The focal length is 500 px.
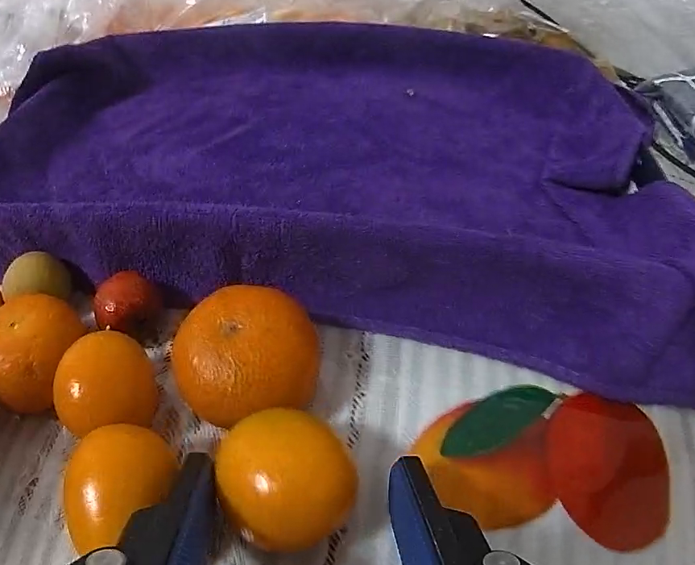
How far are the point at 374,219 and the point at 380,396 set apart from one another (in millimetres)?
51

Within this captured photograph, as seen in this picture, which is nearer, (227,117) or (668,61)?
(227,117)

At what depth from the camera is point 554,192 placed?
206 mm

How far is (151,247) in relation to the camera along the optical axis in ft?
0.498

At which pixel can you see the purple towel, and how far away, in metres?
(333, 172), 0.217 metres

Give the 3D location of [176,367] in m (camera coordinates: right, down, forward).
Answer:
(-0.046, 0.023, 0.127)

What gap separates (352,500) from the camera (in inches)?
4.04

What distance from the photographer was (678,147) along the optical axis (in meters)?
0.265

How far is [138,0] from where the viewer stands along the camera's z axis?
32.0 cm

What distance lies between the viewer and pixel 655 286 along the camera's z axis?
0.129 metres

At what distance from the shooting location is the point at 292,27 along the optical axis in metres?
0.291

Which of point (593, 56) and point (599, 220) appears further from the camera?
point (593, 56)

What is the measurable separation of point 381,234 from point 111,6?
32.8 cm

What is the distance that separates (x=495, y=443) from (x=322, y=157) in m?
0.150

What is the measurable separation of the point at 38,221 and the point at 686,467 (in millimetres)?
236

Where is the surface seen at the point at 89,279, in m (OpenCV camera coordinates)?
(-0.093, -0.003, 0.162)

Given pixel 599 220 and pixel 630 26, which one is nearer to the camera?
pixel 599 220

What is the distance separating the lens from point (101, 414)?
4.58 inches
